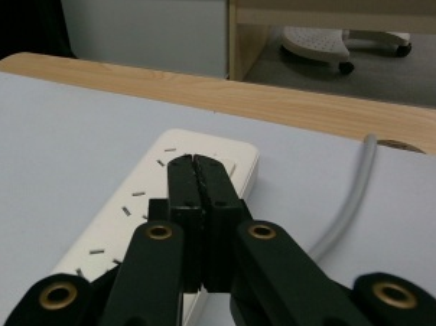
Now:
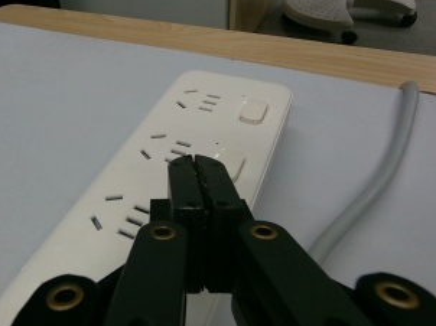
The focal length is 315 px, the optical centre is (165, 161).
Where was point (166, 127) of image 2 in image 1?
[146, 185]
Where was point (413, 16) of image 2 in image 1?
[408, 46]
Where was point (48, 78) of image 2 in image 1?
[49, 129]
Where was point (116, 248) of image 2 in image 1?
hidden
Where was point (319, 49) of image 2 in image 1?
[298, 98]
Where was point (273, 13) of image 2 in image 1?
[272, 45]
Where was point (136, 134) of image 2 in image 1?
[119, 191]
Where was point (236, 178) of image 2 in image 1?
hidden
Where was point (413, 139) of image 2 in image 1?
[371, 190]
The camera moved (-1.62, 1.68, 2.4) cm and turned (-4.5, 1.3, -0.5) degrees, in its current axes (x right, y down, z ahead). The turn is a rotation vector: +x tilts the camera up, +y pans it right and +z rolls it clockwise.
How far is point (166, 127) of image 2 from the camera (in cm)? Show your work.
Match in image 1: (146, 185)
Lens distortion: small
Corrected for the turn = (146, 185) rotated by (4.5, -1.3, 0.5) degrees = (139, 160)
Parallax in y = 160 - 127 = 33 px
Pixels from centre = 160 - 161 = -1 px
Depth = (focal length * move down - pixels from centre * move ahead) / parallax = (315 * 1.68 - (-1) * 2.4) / 33 = (529.2 - (-2.4)) / 33 = 531.6 / 33 = 16.1 cm
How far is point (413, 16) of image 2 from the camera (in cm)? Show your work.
Match in image 1: (408, 46)
Lens distortion: small
Corrected for the turn = (408, 46) rotated by (4.5, -1.3, 0.5) degrees = (405, 22)
Parallax in x = 405 - 413 = -8 px, too small to triangulate
Estimated depth: about 146.6 cm
